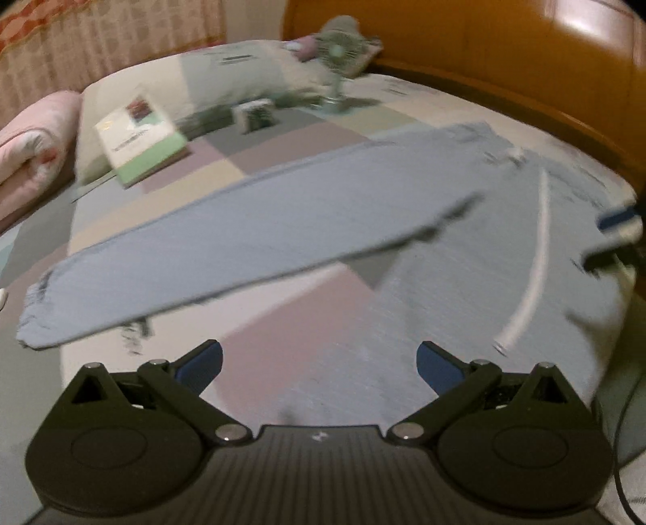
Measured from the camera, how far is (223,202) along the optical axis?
0.415 meters

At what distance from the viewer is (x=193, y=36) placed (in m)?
1.578

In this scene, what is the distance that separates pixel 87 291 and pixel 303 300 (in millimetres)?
294

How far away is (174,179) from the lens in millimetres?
499

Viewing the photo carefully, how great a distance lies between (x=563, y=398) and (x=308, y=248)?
0.293 meters

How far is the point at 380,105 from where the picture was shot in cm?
67.3

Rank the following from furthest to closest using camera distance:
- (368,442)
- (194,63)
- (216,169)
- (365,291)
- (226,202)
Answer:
1. (194,63)
2. (216,169)
3. (226,202)
4. (365,291)
5. (368,442)

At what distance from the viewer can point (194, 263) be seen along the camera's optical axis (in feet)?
1.103

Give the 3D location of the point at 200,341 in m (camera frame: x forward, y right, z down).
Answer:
(0.270, -0.114, 0.065)

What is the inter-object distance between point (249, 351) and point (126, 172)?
505mm

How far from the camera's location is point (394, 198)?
0.380 metres

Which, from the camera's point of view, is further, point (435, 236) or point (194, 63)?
point (194, 63)

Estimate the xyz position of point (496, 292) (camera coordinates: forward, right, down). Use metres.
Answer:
(0.268, 0.180, 0.019)

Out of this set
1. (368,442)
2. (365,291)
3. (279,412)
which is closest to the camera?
(368,442)

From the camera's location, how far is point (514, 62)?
0.545 metres

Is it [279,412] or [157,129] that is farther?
[157,129]

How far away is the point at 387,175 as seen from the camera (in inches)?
16.58

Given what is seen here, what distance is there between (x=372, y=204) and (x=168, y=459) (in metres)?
0.368

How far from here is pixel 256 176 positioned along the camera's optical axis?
44.8cm

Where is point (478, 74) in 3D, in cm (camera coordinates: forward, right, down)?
(66.3, 47.5, -59.6)

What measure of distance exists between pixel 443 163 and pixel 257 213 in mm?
303

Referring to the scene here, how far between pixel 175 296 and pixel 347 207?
23.3 centimetres

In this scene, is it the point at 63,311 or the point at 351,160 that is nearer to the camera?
the point at 63,311
